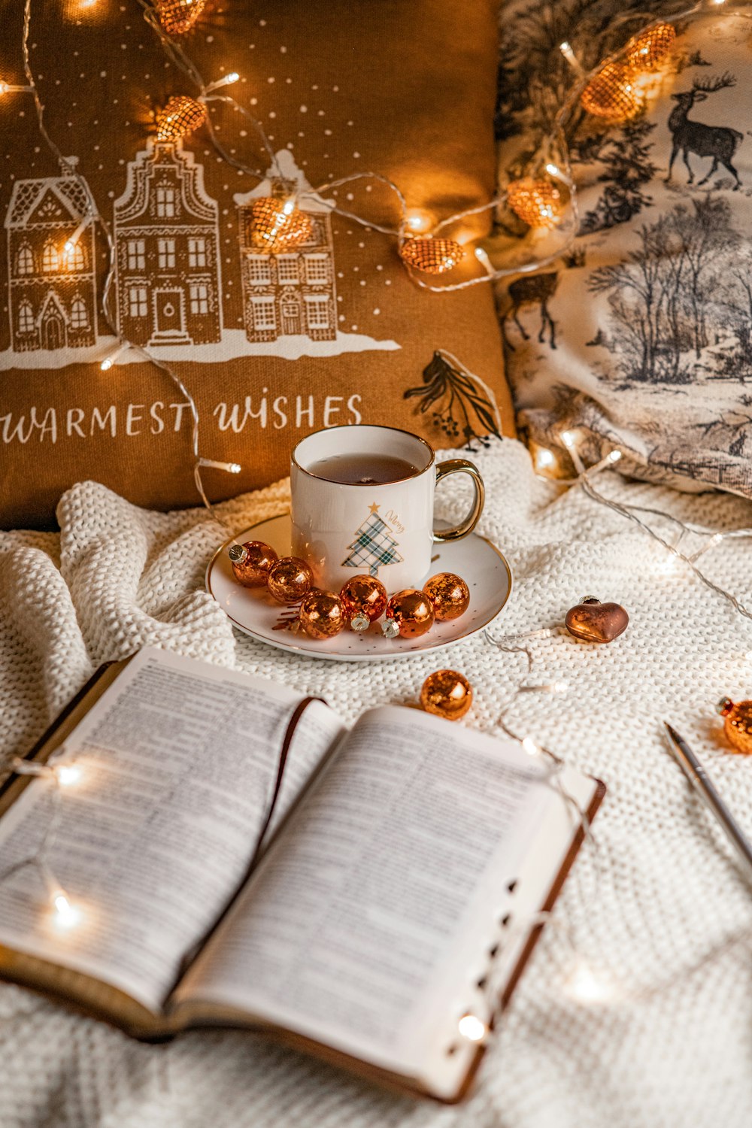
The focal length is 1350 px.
### Give me the depth of the book page at (377, 890). A rough figure will do.
62 centimetres

### Taking depth into account, what's the distance between the book page at (377, 890) and the white saucer at (371, 641)? A rough figure will do.
20 centimetres

### Which is nearer in depth, the spot at pixel (169, 774) or the white ceramic mug?
the spot at pixel (169, 774)

### Find the distance between the white saucer and the camera. A rough figure will do.
79 centimetres

